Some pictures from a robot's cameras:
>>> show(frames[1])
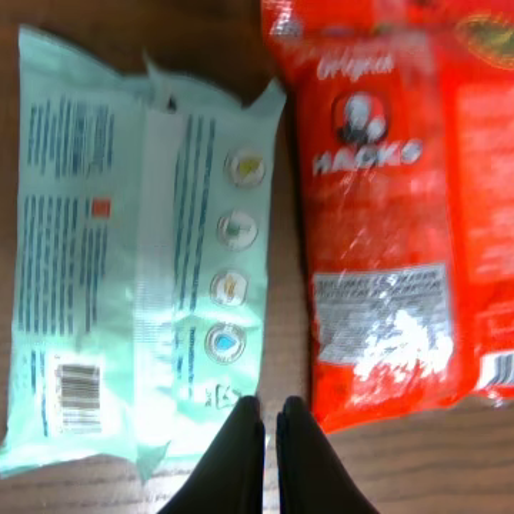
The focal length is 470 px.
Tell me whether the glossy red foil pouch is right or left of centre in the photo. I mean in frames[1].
Right.
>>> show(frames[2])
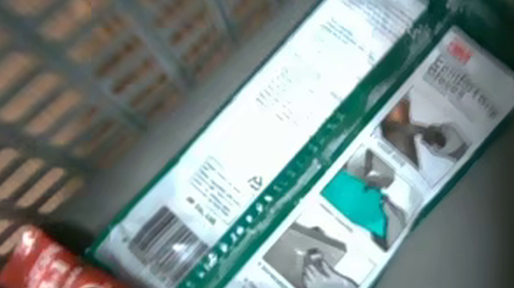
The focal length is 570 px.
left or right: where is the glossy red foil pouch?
Left.
